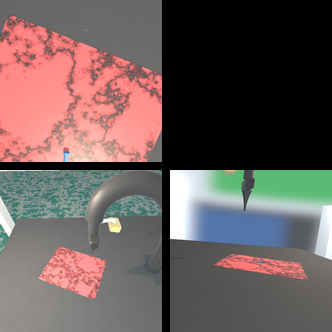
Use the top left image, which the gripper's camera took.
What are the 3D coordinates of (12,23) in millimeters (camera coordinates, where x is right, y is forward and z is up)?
(-97, 348, 81)

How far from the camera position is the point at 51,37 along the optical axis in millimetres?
353

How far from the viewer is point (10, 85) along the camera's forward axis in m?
0.361

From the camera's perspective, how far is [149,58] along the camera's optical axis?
36.4 centimetres

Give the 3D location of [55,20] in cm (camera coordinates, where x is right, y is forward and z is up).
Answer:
(-3.7, 35.1, 8.6)

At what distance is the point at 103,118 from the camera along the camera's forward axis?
37.4 centimetres

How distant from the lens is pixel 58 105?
1.208 feet

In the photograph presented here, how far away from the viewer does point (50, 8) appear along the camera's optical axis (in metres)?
0.348

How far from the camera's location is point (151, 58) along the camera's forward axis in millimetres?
364

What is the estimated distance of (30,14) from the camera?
13.71 inches

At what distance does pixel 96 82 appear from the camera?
365 mm
